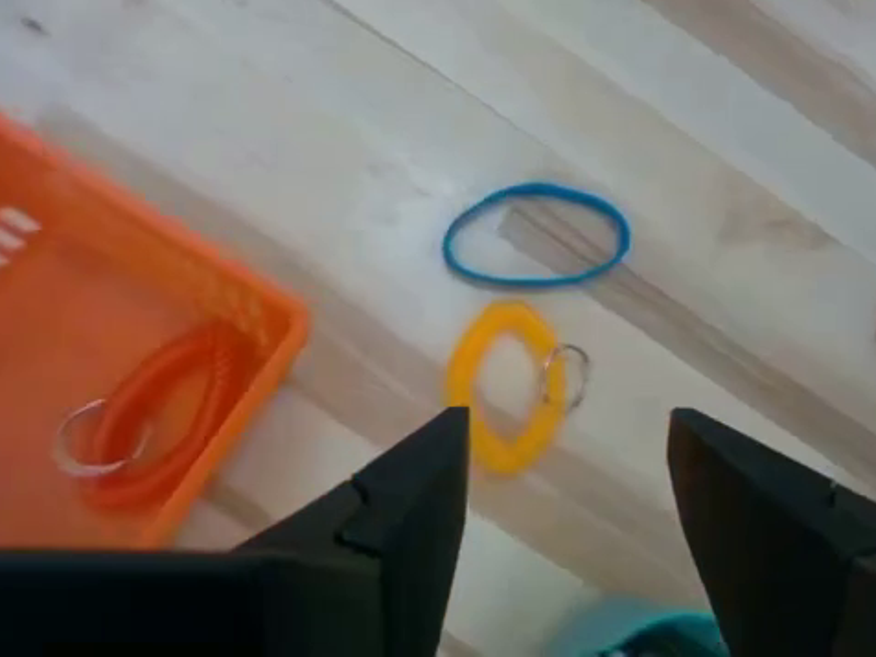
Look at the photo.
- Forward distance along the tool axis, fingertips to the orange basket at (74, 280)? (Unit: inches) No need to be exact. Write numbers in words.
- four inches
- In the gripper's frame, what is the left/right and up/down move toward the orange basket? (Unit: inches) No need to be exact. Write numbers in words.
- left by six inches and up by zero inches
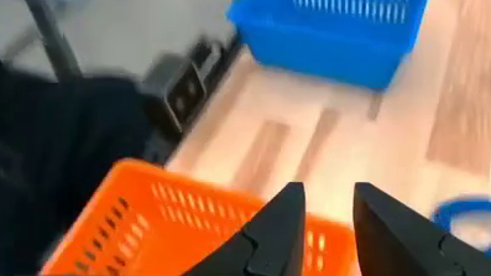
- Forward distance along the tool axis, fingertips to the orange basket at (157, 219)? (Unit: inches) No need to be exact. Write numbers in words.
- six inches
- In the gripper's frame, what is the left/right and up/down move toward the orange basket? (Unit: inches) No need to be exact. Write numbers in words.
- left by four inches and down by four inches
